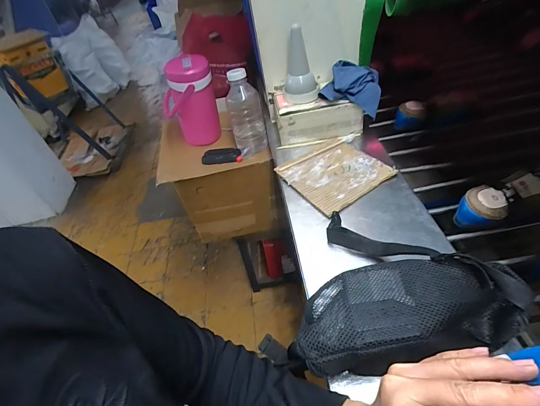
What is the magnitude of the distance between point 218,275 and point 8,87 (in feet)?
5.968

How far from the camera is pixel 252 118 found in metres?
0.854

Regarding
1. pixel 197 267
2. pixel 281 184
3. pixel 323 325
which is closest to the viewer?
pixel 323 325

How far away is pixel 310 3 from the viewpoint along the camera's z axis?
2.205 ft

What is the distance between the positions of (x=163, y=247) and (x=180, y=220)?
0.784ft

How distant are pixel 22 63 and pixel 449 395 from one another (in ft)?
7.862

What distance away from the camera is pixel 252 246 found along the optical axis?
1.425 m

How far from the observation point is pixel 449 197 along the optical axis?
0.635m

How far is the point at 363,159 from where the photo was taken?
64.7cm

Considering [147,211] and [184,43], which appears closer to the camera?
[184,43]

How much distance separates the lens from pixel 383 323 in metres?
0.333

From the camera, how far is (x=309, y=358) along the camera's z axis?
1.078ft

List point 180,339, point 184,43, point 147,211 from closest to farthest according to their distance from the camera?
point 180,339, point 184,43, point 147,211

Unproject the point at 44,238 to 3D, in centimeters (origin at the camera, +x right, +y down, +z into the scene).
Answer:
(-14.5, 2.3, 19.8)

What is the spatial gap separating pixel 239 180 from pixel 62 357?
72.7 centimetres

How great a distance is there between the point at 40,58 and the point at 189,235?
1410 mm

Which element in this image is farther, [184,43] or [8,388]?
[184,43]

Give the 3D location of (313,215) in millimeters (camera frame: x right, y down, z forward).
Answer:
(79, 24, 564)

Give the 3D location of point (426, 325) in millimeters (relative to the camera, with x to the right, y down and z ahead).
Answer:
(166, 129, 326)

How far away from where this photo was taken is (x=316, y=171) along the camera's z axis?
640 mm

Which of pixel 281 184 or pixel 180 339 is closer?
pixel 180 339

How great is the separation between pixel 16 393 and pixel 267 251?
1.076 meters

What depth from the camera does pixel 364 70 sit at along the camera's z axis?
662 millimetres
